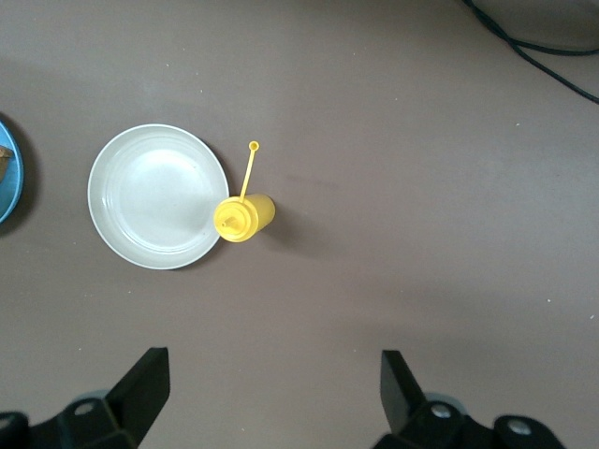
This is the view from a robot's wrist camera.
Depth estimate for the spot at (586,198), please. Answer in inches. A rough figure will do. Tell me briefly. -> From the viewpoint of this photo, the spot at (586,198) is 19 in away.
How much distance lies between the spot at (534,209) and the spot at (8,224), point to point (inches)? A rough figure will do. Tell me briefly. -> The distance from the spot at (534,209) to the spot at (8,224) is 30 in.
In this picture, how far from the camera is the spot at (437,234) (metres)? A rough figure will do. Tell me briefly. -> From the lens, the spot at (437,234) is about 0.50 m away.
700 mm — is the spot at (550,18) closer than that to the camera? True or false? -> true
